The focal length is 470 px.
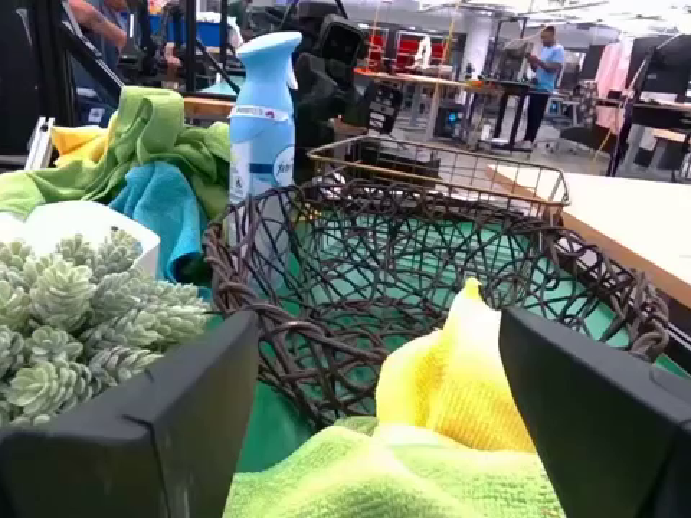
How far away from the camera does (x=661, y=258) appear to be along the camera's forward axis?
659mm

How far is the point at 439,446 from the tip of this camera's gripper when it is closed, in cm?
6.9

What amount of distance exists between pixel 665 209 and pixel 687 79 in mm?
2941

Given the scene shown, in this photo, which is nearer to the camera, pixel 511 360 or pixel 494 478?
pixel 511 360

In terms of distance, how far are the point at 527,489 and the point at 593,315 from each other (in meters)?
0.427

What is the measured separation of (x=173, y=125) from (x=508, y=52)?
4.914m

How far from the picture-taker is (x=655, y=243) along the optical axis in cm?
71.4

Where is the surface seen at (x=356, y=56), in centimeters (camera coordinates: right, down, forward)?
(1.3, -24.5, 56.6)

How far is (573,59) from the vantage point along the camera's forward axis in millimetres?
4581

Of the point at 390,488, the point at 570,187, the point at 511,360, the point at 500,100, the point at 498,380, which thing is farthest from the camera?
the point at 500,100

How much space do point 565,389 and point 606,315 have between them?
1.611 ft

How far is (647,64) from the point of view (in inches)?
126.65

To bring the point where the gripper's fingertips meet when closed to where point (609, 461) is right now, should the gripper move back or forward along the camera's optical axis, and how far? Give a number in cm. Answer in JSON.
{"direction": "back", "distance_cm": 3.8}

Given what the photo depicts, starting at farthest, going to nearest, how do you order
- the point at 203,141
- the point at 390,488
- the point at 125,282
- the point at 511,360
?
the point at 203,141, the point at 125,282, the point at 390,488, the point at 511,360

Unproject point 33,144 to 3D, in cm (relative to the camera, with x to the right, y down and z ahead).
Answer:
(-43.4, -15.9, 63.4)

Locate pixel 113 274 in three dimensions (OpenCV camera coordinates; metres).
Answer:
(-0.102, 0.007, 0.202)

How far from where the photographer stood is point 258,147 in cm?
41.3

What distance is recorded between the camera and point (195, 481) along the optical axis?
0.232ft

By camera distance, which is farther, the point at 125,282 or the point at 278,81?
the point at 278,81

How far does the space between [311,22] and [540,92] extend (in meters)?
4.721

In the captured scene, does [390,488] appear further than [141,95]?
No

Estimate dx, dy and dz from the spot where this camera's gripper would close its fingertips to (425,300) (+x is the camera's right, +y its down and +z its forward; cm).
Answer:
(7.2, 2.2, 35.9)

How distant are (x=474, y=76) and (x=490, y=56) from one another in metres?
0.238

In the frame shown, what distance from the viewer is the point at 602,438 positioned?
73 mm

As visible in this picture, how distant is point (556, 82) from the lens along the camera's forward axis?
4.645 metres

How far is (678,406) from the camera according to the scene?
0.063 metres

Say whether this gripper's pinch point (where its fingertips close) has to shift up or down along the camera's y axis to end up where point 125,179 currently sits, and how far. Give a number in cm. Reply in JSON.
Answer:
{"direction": "up", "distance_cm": 9.6}
